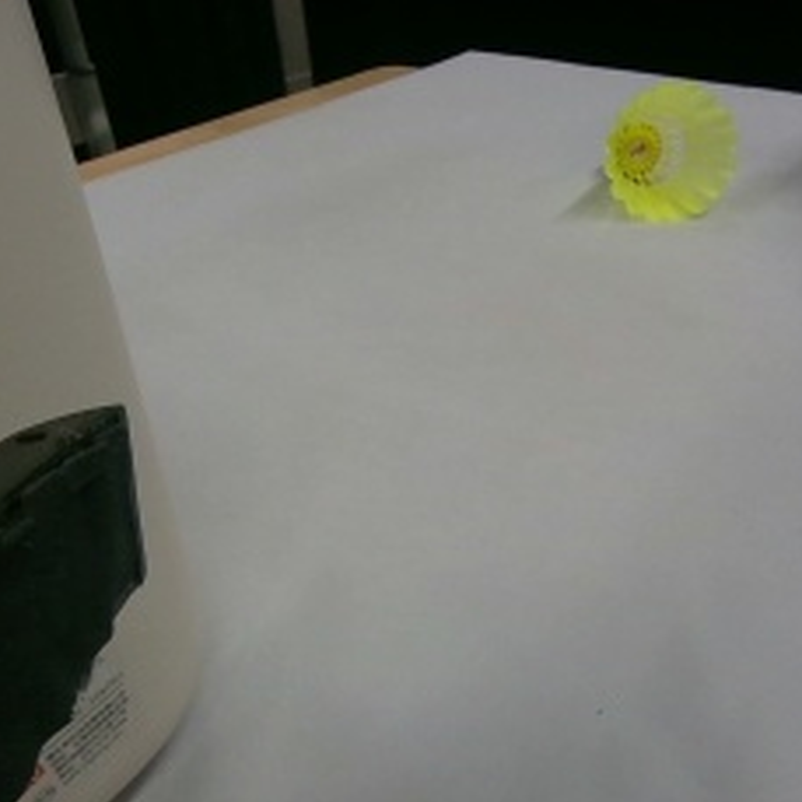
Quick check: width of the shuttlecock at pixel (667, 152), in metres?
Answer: 0.061 m
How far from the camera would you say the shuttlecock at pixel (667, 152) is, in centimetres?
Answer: 37.5 cm
